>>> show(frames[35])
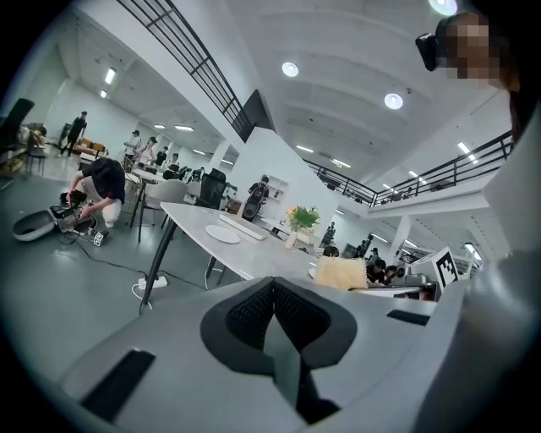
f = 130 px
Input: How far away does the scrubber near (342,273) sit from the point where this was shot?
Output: ~0.16 m.
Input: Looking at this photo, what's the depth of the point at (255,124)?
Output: ~4.23 m.
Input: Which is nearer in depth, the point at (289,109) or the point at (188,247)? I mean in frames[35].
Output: The point at (188,247).
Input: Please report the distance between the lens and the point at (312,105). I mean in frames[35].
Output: ~3.90 m.
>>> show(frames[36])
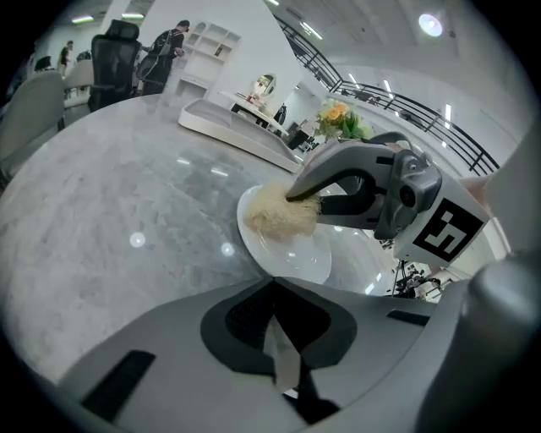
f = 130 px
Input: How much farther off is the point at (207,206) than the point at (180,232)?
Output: ~0.03 m.
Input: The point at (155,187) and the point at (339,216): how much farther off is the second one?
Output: ~0.04 m.
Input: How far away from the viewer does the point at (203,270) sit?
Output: ~0.09 m.
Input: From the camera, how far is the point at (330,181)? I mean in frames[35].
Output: ~4.83 m.
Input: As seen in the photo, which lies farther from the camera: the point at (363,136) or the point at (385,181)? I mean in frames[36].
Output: The point at (363,136).
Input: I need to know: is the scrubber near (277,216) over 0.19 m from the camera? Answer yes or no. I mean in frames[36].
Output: No.
